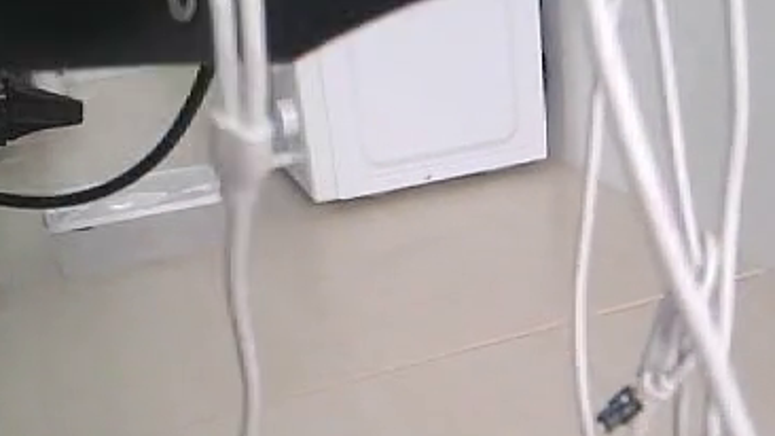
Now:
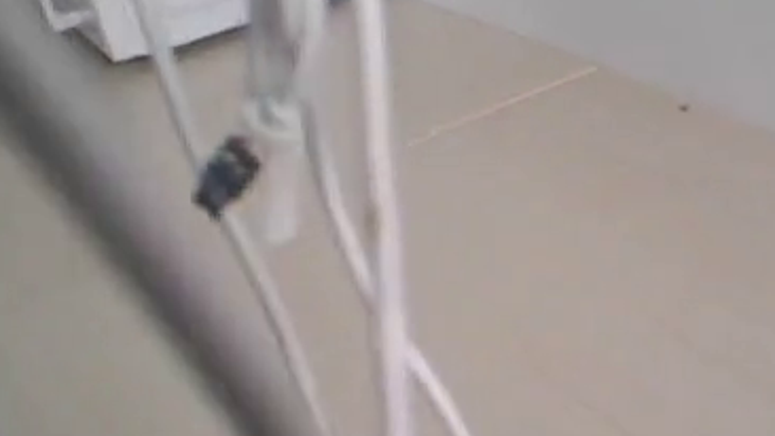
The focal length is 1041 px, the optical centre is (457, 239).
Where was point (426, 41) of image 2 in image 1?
[603, 220]
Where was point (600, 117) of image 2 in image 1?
[768, 319]
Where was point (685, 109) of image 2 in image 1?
out of view
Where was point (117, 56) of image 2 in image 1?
[318, 197]
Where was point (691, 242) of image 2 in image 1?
out of view
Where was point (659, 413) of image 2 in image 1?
out of view
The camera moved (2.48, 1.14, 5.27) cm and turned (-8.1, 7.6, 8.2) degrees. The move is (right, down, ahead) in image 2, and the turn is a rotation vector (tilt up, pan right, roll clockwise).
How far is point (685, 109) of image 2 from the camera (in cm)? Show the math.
Same point in image 1: out of view, so can't triangulate
Depth ≈ 82.6 cm
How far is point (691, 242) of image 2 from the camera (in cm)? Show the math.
Same point in image 1: out of view, so can't triangulate
Depth ≈ 66.3 cm
